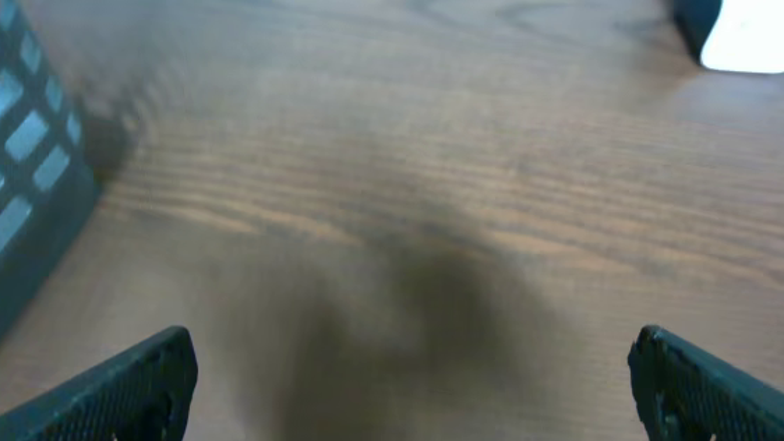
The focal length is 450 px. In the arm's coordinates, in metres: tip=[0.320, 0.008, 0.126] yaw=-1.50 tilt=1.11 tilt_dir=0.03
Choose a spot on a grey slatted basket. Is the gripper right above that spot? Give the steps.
Grey slatted basket: at (25, 176)
Where the gripper would land: below the picture
Gap right in the picture ≈ -0.169 m
Gap up in the picture ≈ 0.098 m
Picture right, in the arm's axes = (cos(yaw), sin(yaw)) = (cos(-1.50), sin(-1.50)) = (0.071, -0.997)
Picture up, in the arm's axes = (-sin(yaw), cos(yaw)) = (0.997, 0.071)
Move = gap right × picture right + gap up × picture up = -0.169 × (0.071, -0.997) + 0.098 × (0.997, 0.071) = (0.086, 0.175) m
New position = tip + move = (0.320, 0.008) + (0.086, 0.175) = (0.406, 0.183) m
Length of the move = √(0.086² + 0.175²) = 0.195 m
Lined up (within 0.02 m)? 0.195 ≥ 0.02, so no
